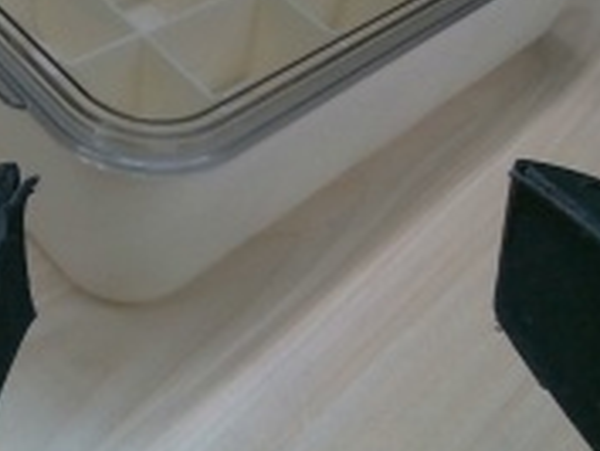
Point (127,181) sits 16.4 cm from the camera.
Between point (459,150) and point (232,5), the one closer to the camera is point (232,5).
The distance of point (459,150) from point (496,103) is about 4.1 cm.
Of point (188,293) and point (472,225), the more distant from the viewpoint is point (472,225).
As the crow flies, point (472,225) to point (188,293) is 11.4 cm.
